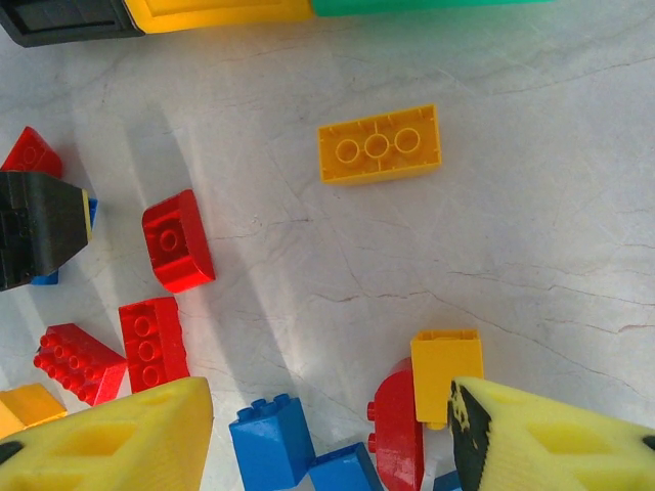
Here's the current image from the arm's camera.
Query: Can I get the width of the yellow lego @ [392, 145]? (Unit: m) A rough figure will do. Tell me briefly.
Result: Best guess: 0.03 m.
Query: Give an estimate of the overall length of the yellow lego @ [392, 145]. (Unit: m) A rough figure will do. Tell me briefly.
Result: About 0.06 m, I think.
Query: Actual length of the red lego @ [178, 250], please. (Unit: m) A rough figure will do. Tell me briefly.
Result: Roughly 0.06 m.
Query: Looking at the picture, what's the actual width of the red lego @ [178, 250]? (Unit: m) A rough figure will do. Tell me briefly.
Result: Maybe 0.04 m.
